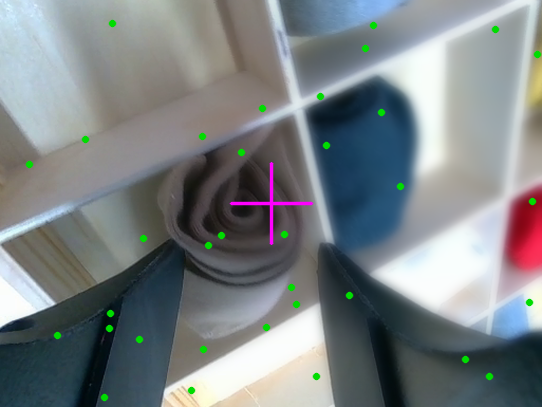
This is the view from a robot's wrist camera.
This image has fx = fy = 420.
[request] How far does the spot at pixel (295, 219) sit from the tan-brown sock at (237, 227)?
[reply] 22 millimeters.
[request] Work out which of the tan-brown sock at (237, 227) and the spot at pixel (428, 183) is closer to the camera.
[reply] The tan-brown sock at (237, 227).
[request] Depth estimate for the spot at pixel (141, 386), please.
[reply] 100 millimeters.
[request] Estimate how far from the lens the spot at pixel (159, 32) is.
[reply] 156 millimeters.
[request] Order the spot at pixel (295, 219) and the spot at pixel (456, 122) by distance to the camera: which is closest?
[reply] The spot at pixel (295, 219).
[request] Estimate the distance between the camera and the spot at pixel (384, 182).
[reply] 184 millimeters.
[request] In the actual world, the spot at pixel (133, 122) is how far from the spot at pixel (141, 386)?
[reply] 103 millimeters.
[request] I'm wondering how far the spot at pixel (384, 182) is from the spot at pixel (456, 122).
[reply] 82 millimeters.
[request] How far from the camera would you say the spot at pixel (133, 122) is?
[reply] 165 millimeters.
